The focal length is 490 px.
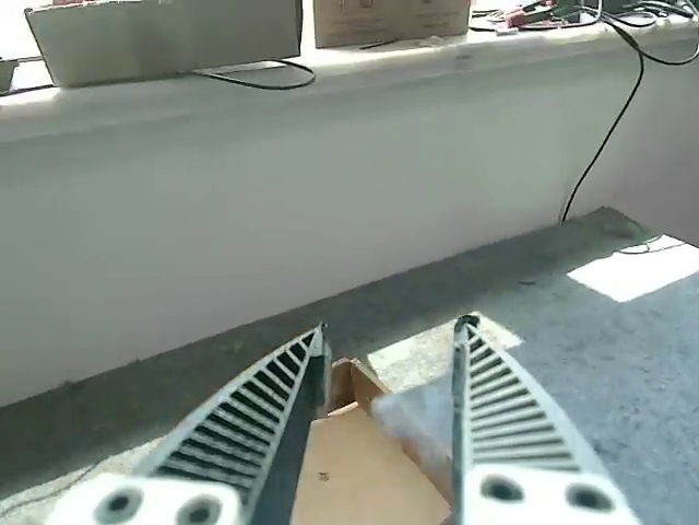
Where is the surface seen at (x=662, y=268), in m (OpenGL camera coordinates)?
(0.398, -0.009, -0.629)

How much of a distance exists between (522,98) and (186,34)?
409 mm

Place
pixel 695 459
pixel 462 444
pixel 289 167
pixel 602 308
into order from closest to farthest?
1. pixel 462 444
2. pixel 695 459
3. pixel 289 167
4. pixel 602 308

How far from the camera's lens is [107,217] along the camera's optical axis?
17.02 inches

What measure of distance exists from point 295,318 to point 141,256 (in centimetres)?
18.2

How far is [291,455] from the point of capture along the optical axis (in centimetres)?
9.9

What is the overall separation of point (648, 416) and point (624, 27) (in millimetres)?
480

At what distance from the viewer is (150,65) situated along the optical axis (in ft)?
1.239

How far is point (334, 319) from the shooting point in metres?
0.559

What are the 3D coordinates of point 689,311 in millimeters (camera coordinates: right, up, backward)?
(376, -55, -546)

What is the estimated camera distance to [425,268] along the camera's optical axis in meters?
0.652

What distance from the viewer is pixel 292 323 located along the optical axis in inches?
21.95

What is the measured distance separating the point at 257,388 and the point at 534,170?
641 millimetres

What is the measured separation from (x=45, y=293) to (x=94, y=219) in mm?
79

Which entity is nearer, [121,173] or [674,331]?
[121,173]

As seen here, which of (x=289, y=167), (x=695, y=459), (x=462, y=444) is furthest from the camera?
(x=289, y=167)

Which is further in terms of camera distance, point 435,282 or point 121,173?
point 435,282

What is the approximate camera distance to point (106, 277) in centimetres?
45.3

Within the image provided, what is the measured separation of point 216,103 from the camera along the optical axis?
1.334 feet

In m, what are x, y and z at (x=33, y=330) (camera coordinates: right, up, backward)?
(-0.281, -0.062, -0.441)

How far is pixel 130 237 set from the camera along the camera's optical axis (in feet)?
1.474

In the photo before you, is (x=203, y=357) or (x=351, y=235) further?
(x=351, y=235)

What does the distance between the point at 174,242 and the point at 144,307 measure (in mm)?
72
